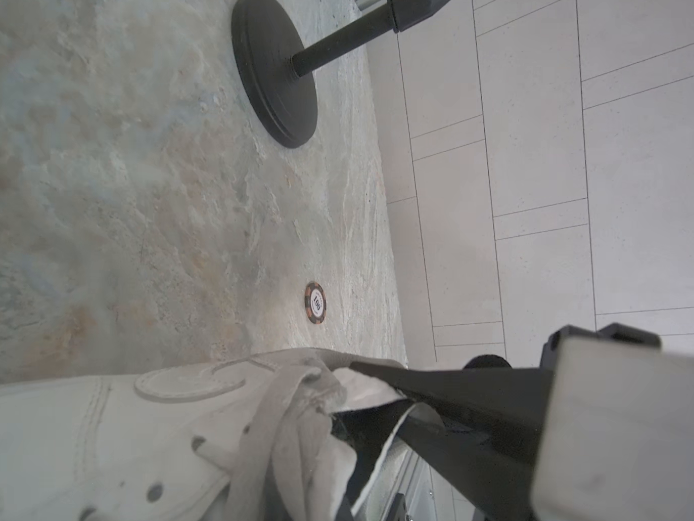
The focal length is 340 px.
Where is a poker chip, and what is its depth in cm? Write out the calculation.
Position in the image: (316, 302)
Edge pixels: (315, 282), (315, 323)
Size in the image = 323 - 282 = 41 px
Real size ≈ 3.9 cm
Distance = focal length × real size / size in the image = 340 × 3.9 / 41 = 32.3 cm
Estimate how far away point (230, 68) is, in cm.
25.3
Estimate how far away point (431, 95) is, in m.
0.59
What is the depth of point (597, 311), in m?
0.55
